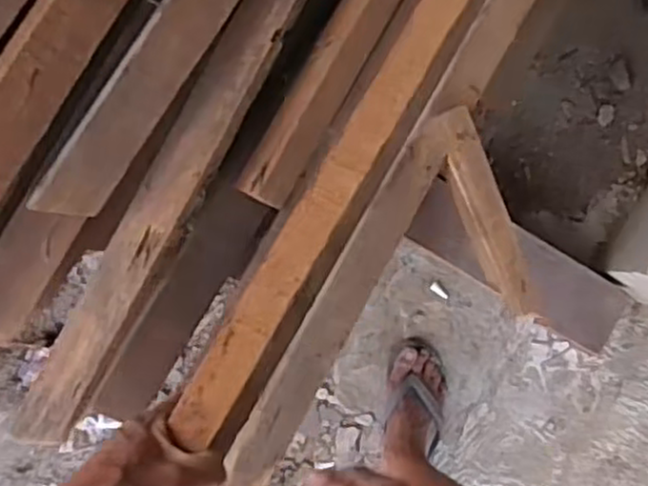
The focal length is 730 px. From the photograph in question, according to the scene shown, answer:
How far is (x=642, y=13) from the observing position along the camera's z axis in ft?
4.15

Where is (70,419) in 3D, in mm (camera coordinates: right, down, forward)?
(-262, 189, 829)

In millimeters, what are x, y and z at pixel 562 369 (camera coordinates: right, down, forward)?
(417, 219, 1217)

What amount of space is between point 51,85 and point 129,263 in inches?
7.75

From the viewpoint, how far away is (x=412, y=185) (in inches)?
36.23

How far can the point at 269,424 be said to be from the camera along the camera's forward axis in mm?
896

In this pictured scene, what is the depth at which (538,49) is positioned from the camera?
4.013 ft

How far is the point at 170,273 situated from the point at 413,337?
18.28 inches

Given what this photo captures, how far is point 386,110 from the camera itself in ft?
2.09

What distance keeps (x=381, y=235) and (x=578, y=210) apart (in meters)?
0.49

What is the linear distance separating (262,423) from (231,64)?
419 millimetres

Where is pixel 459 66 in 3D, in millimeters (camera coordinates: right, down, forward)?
(178, -225, 922)

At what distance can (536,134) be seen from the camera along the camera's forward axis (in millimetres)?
1248

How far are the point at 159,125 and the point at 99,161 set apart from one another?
0.246ft

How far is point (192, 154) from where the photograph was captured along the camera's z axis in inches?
33.58

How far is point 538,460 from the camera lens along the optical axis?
1222mm

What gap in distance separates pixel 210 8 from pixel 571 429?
2.929 feet

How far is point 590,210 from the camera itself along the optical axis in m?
1.23
